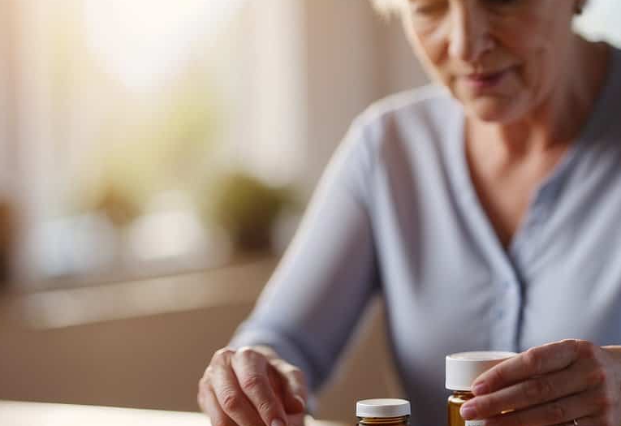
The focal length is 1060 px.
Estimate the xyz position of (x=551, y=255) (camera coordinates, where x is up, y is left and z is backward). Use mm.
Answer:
(-57, -324, -1412)

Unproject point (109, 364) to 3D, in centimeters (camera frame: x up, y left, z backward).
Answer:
(-35, 46, -245)

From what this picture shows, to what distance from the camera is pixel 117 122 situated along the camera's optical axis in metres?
3.08

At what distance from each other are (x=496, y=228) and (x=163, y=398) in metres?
1.35

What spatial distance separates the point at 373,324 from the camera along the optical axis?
3.19 m

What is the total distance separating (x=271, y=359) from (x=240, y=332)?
0.28m

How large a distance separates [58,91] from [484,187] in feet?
5.43

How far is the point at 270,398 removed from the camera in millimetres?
1143

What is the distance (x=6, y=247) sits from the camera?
2.51 metres

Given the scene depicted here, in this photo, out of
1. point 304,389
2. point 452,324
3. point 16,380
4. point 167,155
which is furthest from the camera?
point 167,155

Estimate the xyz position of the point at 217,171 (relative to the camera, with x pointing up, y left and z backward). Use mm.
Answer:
(129, 288, -3329)

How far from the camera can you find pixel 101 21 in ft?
9.92

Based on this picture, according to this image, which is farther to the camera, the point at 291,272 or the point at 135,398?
the point at 135,398

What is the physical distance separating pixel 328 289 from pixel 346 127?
217 cm

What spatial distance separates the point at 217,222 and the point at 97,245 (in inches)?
16.1

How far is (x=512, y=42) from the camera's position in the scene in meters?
1.35

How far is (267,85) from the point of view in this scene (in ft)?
11.8

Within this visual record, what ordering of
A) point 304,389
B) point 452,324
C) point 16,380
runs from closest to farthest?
point 304,389 < point 452,324 < point 16,380

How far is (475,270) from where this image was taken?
1460mm

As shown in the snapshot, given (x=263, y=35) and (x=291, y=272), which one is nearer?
(x=291, y=272)

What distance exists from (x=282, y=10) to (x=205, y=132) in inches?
20.0

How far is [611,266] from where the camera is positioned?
1376 millimetres

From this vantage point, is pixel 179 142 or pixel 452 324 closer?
pixel 452 324
